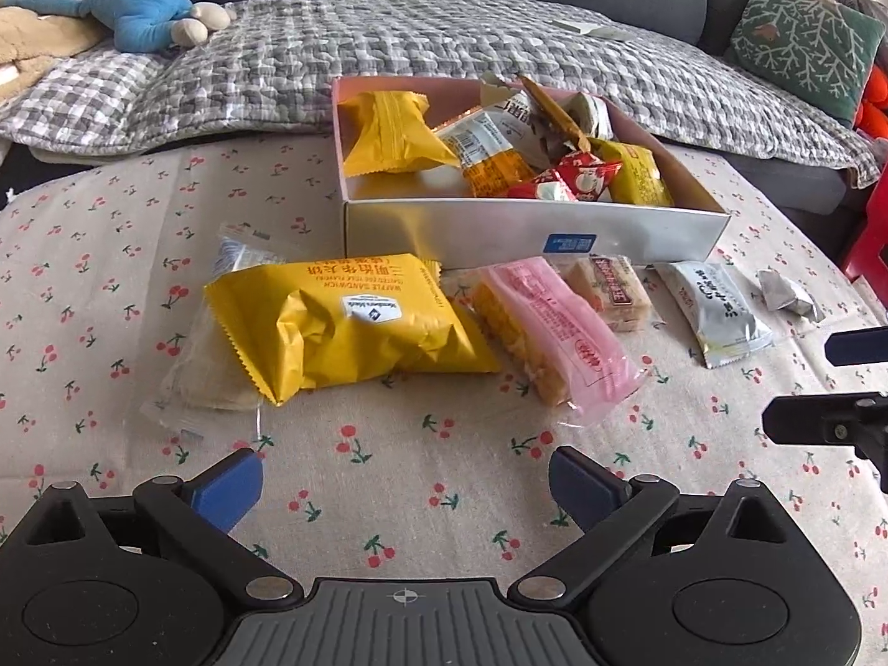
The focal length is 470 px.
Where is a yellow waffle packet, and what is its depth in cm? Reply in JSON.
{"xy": [345, 325], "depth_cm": 17.4}
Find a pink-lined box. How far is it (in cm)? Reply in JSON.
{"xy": [531, 228], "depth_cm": 23.4}
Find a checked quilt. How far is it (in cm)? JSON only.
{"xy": [407, 48], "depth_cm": 37.9}
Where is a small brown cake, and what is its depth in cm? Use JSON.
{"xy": [609, 290], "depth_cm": 21.8}
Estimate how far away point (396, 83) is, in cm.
33.8
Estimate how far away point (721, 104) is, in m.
0.430
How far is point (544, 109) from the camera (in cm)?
30.4
